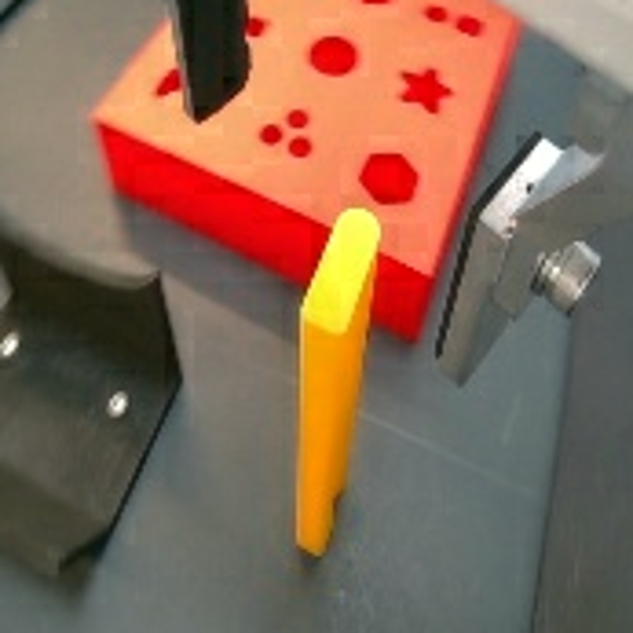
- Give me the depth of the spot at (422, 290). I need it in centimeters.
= 32.1
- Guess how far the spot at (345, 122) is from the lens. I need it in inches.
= 14.3
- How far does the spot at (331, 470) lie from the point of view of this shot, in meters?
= 0.234
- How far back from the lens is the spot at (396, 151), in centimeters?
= 35.4
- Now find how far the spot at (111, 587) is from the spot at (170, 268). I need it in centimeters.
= 15.4
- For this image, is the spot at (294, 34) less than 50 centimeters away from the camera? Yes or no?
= Yes
